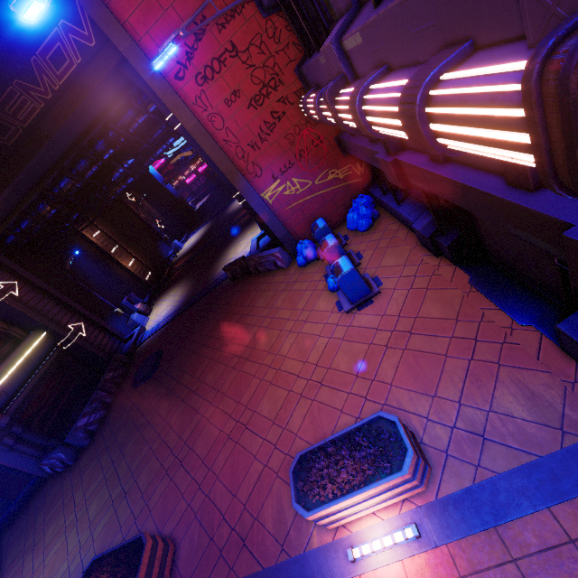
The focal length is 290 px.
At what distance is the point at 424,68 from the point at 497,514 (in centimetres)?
553

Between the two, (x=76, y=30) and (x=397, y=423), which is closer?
(x=397, y=423)

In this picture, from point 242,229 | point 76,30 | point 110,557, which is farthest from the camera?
point 242,229

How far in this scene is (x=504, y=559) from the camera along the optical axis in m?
3.65

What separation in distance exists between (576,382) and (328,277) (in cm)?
623

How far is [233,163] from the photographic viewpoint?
1043cm

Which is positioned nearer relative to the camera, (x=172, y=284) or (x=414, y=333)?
(x=414, y=333)

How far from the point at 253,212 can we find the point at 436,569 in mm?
12844

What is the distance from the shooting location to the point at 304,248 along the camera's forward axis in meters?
11.4

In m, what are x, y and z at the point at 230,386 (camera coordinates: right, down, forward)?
(-1.93, 3.21, 9.55)

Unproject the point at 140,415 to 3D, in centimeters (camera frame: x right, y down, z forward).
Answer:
(-618, 528, 1202)

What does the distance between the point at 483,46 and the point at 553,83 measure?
1.45 m

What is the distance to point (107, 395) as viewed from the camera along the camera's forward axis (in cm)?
1491

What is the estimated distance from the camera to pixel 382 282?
330 inches

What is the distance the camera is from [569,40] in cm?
138

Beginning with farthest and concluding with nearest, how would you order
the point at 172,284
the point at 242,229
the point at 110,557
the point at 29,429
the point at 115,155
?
the point at 172,284
the point at 242,229
the point at 115,155
the point at 29,429
the point at 110,557

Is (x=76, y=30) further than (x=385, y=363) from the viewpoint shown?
Yes

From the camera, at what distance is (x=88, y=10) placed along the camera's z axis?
26.0ft

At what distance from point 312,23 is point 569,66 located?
24.3 feet

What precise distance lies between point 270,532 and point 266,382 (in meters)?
3.56

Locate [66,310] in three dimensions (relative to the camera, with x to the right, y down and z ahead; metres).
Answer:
(-13.47, 1.28, 17.48)

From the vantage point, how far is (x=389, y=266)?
8625mm

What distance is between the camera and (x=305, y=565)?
489cm
